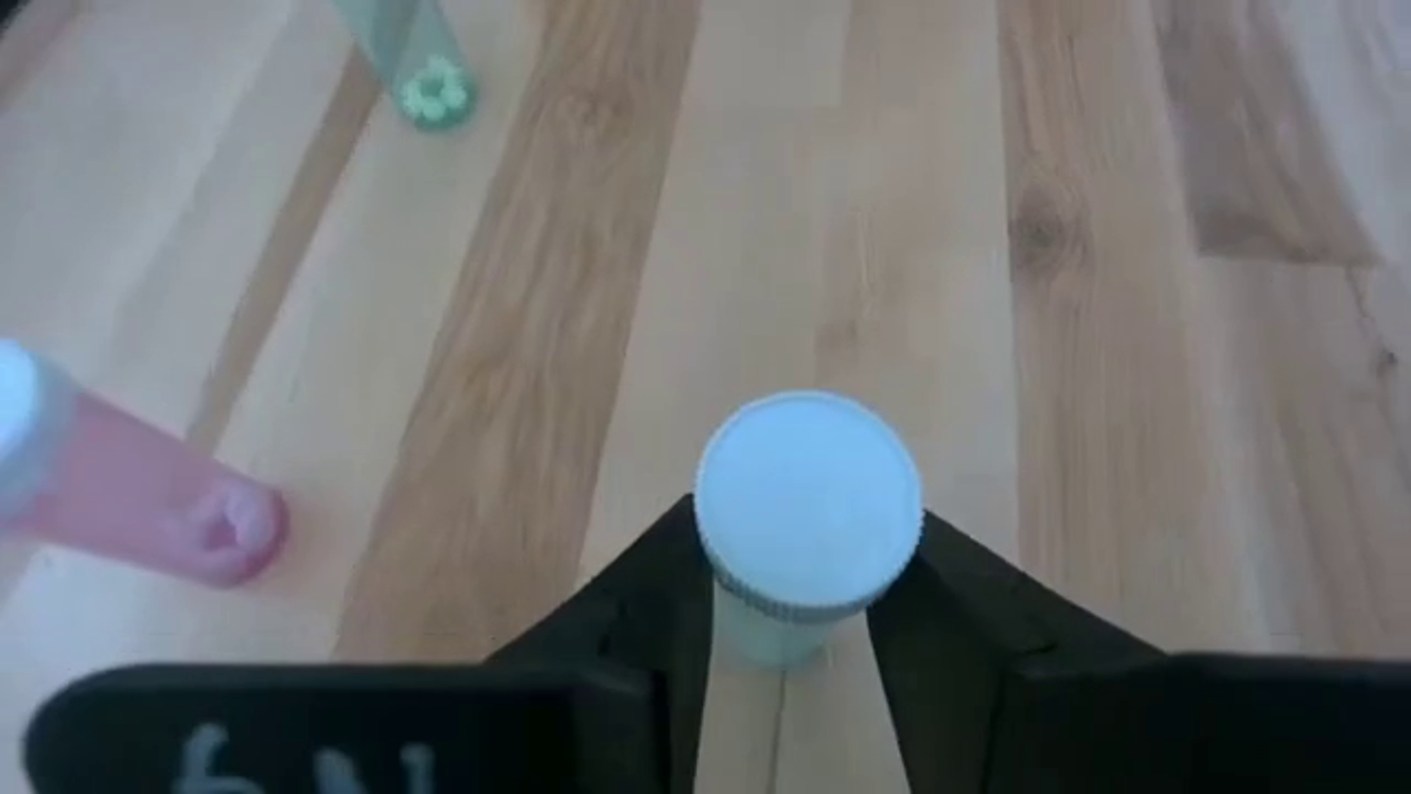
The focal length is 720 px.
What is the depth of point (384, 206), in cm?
19.2
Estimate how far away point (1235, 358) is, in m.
0.156
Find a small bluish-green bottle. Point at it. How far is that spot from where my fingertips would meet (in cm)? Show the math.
Where the fingertips would meet: at (785, 520), depth ≈ 10.9 cm
Small bluish-green bottle: at (805, 506), depth ≈ 8.4 cm
Forward = object depth − fingertip depth = 8.4 − 10.9 = -2.5 cm
Right of the fingertips ≈ 0.0 cm
Down from the fingertips ≈ -0.6 cm
Total distance = √(forward² + right² + down²) = √((-2.5)² + 0.0² + (-0.6)²) = 2.6 cm
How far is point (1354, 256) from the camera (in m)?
0.164
